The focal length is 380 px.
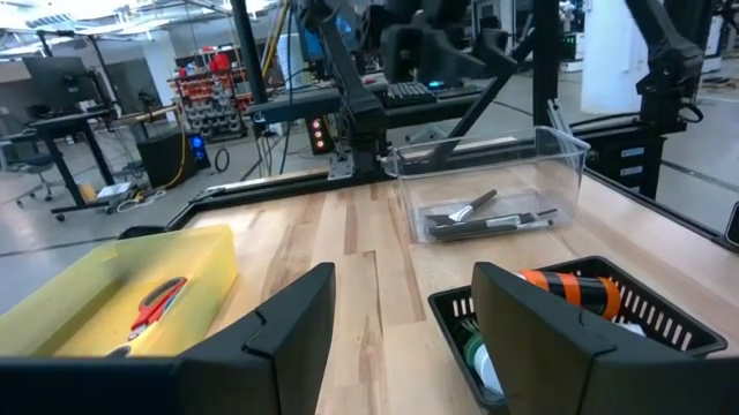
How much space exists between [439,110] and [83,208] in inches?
173.65

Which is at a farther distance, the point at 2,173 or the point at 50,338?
the point at 2,173

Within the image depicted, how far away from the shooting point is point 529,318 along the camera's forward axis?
0.076 meters

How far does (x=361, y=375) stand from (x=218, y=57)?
5184 mm

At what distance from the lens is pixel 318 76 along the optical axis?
1383 mm

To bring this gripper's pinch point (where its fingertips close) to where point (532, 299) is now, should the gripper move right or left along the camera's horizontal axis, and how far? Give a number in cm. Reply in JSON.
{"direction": "right", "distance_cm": 2.4}

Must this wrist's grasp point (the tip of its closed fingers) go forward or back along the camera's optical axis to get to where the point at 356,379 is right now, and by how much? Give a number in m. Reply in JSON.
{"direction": "forward", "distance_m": 0.201}

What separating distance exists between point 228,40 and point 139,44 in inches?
41.07

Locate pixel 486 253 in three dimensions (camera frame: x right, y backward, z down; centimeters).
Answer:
(13.8, -45.4, 5.1)

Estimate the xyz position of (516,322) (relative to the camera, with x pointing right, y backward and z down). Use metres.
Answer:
(0.031, -0.081, 0.024)

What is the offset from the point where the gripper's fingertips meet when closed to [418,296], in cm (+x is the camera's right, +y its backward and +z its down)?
(3.8, -29.0, 7.3)

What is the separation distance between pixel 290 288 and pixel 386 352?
272 mm

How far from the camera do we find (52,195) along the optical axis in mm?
4410

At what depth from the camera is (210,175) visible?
4671 millimetres

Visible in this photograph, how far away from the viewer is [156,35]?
459.1 cm

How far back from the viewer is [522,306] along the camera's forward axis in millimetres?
78

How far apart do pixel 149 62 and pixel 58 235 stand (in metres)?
2.342

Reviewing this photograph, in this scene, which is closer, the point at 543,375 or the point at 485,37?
the point at 543,375

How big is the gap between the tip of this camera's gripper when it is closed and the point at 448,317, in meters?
0.215

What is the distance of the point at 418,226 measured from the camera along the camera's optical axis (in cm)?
49.8

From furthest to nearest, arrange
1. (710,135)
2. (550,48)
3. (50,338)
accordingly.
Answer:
(710,135) → (550,48) → (50,338)

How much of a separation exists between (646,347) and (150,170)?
5.069m

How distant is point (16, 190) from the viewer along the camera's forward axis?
4447 millimetres

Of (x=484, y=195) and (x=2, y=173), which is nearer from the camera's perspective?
(x=484, y=195)

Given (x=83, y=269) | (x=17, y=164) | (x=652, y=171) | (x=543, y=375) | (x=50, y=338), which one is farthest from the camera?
(x=17, y=164)

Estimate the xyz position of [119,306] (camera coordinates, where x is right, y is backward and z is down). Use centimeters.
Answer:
(-32.7, -47.9, 12.3)

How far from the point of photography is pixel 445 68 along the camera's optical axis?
1.402 feet
